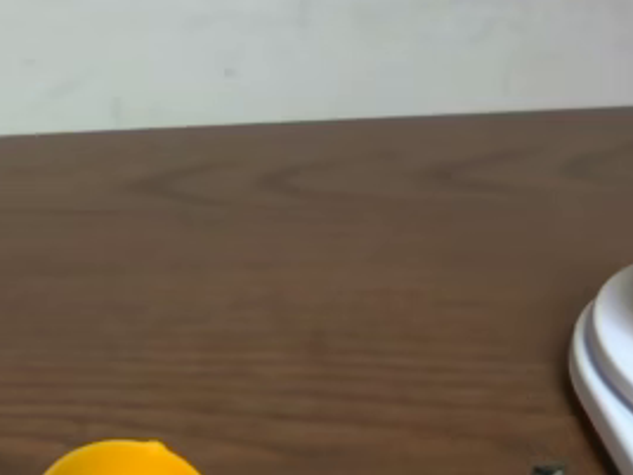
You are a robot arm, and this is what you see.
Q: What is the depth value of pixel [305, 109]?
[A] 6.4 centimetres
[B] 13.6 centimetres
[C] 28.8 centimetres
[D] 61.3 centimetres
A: D
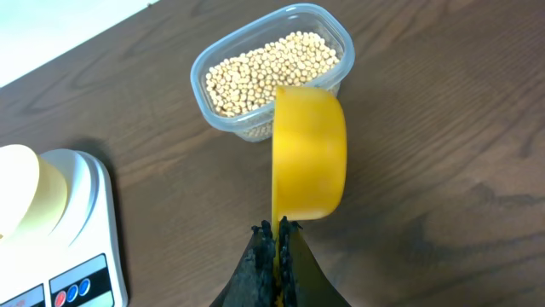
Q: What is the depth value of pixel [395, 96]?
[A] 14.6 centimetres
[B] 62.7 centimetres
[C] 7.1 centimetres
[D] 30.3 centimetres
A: D
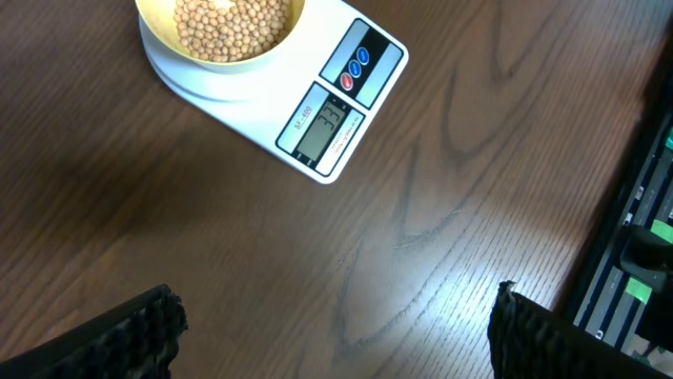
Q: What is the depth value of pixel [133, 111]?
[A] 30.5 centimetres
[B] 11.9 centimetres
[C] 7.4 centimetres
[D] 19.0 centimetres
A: A
